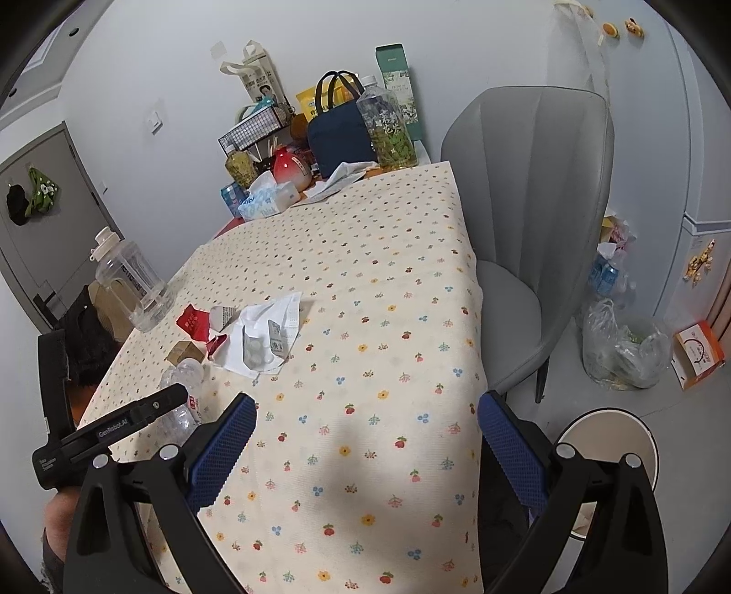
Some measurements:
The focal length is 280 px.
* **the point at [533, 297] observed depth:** 565 mm
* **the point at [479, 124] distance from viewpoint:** 523 mm
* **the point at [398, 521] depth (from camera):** 126 mm
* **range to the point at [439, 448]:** 152 mm
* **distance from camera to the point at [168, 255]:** 1379 mm
